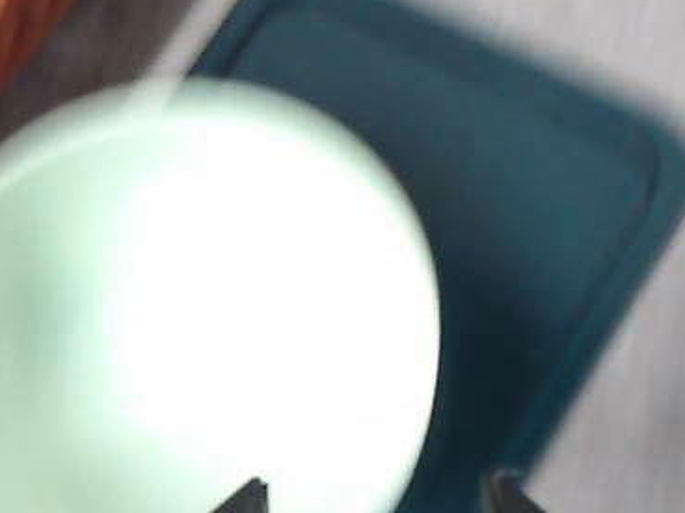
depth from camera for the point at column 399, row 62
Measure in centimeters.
Approx. 27.5 cm
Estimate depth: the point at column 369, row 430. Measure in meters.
Approx. 0.201 m
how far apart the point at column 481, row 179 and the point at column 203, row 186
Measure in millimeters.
Approx. 87 mm
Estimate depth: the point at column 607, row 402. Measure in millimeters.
Approx. 239 mm
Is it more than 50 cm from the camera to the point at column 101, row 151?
No
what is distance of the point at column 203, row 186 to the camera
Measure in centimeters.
Approx. 22.2 cm
